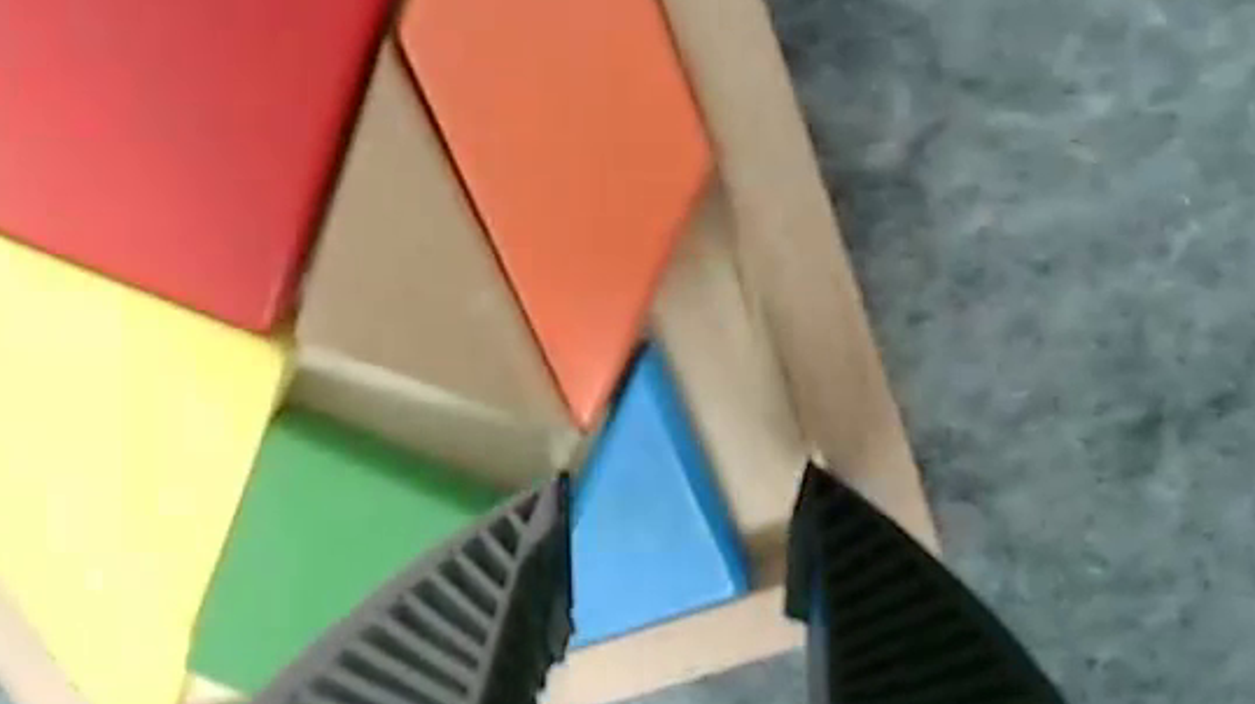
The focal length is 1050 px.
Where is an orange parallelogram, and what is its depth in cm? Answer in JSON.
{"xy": [554, 113], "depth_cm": 11.2}
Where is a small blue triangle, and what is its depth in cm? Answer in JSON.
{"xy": [647, 532], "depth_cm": 13.5}
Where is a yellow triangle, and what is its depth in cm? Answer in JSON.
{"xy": [64, 439], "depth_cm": 12.8}
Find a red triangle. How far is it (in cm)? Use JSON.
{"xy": [157, 38], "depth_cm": 10.8}
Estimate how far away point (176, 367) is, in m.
0.123
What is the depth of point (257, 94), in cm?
11.0
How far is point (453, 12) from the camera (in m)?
0.108
